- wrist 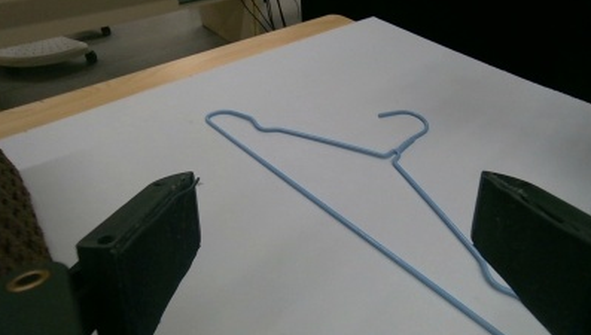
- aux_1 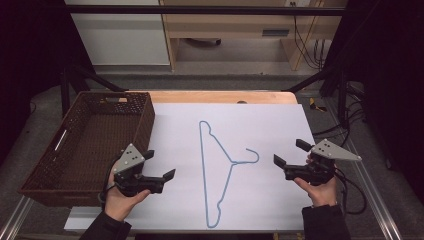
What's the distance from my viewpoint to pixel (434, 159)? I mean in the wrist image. I'd estimate 348mm.
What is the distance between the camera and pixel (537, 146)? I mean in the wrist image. Somewhere near 368mm.
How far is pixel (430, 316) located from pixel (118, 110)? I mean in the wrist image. Roughly 394mm in a straight line.
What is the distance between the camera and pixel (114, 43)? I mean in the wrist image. That's 1797mm.
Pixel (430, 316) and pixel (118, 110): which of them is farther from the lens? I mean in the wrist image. Pixel (118, 110) is the farther one.
